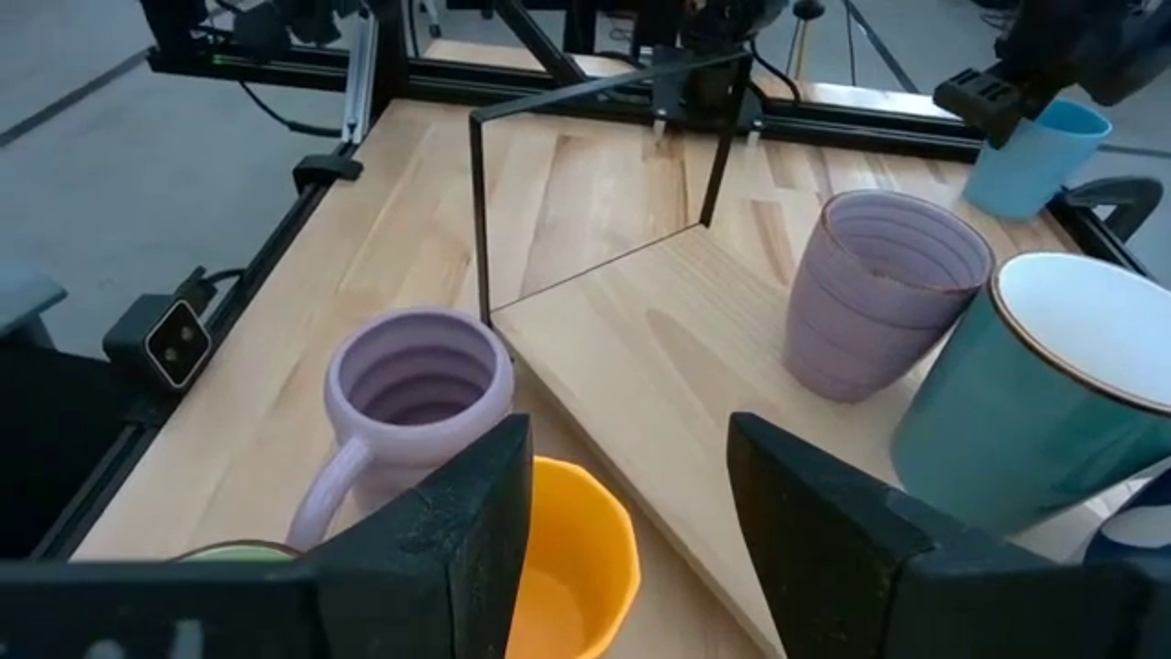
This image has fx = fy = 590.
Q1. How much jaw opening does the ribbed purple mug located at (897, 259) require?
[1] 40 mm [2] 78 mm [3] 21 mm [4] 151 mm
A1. 2

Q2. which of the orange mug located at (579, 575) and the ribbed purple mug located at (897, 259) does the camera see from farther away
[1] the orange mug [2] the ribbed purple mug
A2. 2

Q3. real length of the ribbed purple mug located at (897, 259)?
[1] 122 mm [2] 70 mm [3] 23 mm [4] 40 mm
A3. 1

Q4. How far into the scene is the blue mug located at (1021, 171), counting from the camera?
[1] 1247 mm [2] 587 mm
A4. 2

